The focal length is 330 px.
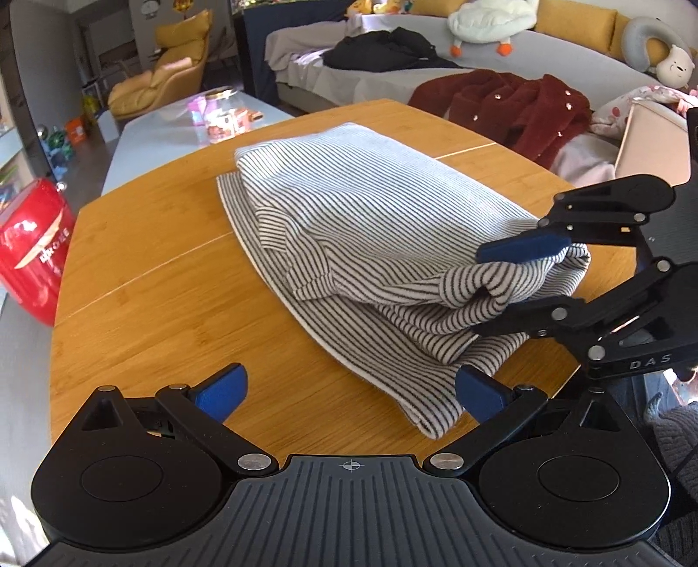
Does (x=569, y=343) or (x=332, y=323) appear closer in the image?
(x=569, y=343)

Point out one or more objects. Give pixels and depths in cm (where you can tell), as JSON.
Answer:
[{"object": "red appliance", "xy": [31, 257]}, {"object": "folded garment", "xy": [349, 210], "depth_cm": 24.2}]

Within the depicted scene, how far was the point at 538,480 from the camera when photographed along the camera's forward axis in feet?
0.15

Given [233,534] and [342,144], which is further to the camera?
[342,144]

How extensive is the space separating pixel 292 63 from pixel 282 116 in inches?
48.77

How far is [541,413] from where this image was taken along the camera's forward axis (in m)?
0.08

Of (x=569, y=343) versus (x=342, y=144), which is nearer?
(x=569, y=343)

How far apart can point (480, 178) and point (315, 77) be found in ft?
5.26

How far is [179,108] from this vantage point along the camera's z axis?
119.5 cm

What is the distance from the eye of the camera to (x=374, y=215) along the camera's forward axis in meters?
0.24

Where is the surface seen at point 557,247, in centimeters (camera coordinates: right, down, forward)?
(12.2, -2.4, 16.3)

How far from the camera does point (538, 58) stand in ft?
3.24

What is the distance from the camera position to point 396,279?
19.7 cm

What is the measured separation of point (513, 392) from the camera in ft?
0.34

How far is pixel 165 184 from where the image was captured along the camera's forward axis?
1.236ft

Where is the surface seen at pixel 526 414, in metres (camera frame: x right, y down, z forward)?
(0.052, 0.037, 0.081)

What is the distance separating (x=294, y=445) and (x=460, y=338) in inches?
4.24

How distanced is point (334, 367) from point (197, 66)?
2525 millimetres
